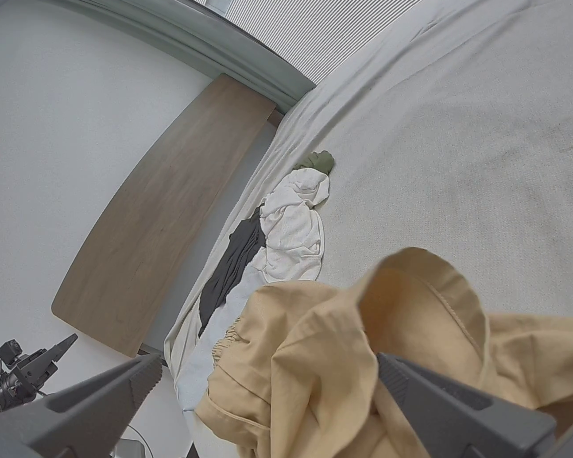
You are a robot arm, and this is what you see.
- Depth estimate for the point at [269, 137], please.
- 134.0 centimetres
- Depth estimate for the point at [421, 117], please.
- 29.2 centimetres
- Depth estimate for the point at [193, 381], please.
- 35.4 centimetres
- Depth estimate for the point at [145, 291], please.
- 77.6 centimetres
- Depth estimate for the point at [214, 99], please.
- 113.3 centimetres
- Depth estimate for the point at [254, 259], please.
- 42.6 centimetres
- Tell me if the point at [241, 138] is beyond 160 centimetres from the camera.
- no
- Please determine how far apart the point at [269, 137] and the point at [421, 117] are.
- 115.8 centimetres
